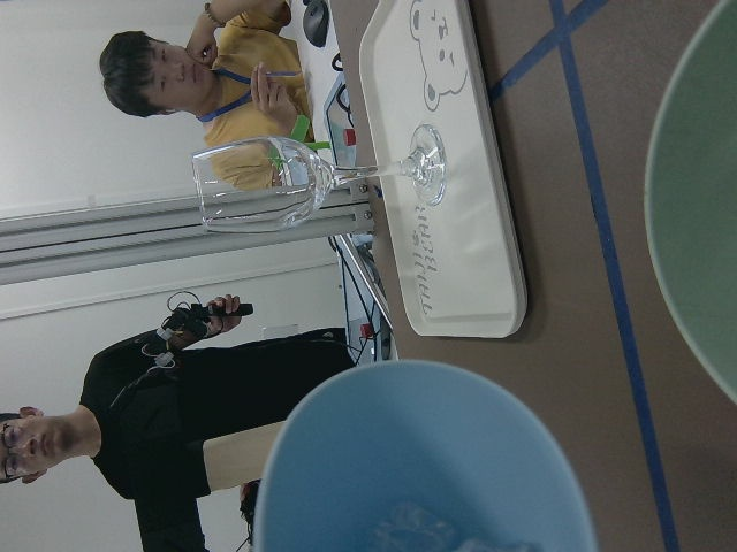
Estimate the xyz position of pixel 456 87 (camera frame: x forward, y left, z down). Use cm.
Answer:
(39.7, -6.5, -14.2)

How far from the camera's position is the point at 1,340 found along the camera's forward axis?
2.216 m

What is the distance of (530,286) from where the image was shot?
35.3cm

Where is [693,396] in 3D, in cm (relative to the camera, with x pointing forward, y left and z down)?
(24.2, -14.7, 5.3)

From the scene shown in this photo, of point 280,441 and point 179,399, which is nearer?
point 280,441

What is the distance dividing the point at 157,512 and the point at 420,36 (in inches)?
42.77

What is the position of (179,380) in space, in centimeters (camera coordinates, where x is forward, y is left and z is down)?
(122.9, 43.6, 23.2)

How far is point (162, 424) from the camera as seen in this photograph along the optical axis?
3.758 ft

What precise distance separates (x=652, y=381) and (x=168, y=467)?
109.8 cm

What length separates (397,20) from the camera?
479mm

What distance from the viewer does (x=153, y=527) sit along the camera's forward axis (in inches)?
44.09

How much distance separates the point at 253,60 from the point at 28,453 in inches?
48.81

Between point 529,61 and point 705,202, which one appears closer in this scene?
point 705,202

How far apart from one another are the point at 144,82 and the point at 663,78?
1379mm

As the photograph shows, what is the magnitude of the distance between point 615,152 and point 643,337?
3.63 inches

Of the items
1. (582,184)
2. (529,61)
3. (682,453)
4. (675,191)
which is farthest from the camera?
(529,61)

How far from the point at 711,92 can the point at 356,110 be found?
20.74 inches

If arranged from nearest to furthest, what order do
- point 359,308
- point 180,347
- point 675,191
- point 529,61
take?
point 675,191
point 529,61
point 359,308
point 180,347

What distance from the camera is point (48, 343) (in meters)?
2.265

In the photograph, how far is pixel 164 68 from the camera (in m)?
1.359

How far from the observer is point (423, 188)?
480mm

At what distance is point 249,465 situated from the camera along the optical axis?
1173 millimetres

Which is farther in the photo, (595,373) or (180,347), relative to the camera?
(180,347)
